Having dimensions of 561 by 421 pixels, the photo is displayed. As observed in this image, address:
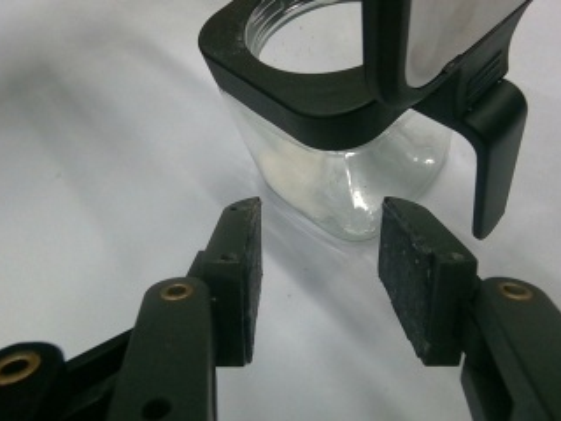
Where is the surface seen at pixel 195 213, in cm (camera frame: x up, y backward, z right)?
(-0.1, -19.1, -4.2)

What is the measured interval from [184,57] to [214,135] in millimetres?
86

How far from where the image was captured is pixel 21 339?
18.1cm

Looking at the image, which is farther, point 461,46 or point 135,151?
point 135,151

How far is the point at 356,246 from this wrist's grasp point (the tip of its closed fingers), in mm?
50

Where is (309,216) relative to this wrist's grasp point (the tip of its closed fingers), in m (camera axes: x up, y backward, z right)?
(0.006, -0.060, 0.001)

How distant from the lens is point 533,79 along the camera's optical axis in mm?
176

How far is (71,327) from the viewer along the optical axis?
6.96 inches

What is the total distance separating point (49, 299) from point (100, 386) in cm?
15.3

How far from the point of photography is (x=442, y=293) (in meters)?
0.076

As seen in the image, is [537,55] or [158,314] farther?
[537,55]

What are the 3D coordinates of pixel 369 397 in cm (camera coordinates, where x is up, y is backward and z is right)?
(-6.4, -12.8, 3.0)

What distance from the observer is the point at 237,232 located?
85 mm

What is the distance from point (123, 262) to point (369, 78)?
158mm

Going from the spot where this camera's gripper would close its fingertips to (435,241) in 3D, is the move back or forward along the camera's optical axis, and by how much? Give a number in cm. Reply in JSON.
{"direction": "back", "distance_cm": 3.0}

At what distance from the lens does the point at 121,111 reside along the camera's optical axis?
25.3 cm

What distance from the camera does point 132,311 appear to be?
17.2 centimetres

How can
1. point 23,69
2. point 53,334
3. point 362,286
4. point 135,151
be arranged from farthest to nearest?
point 23,69 > point 135,151 > point 53,334 > point 362,286

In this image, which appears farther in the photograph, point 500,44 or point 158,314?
point 500,44

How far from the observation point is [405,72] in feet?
0.221

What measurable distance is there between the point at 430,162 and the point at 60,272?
0.619 ft

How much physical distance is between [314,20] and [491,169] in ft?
0.289

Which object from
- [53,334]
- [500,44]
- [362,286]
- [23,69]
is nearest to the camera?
[500,44]

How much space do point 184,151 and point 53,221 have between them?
0.275ft

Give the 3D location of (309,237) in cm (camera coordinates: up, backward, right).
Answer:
(-1.2, -16.6, 1.3)

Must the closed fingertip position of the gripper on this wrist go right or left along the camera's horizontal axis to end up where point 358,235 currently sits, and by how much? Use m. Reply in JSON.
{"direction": "right", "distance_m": 0.021}

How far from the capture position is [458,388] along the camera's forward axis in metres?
0.122
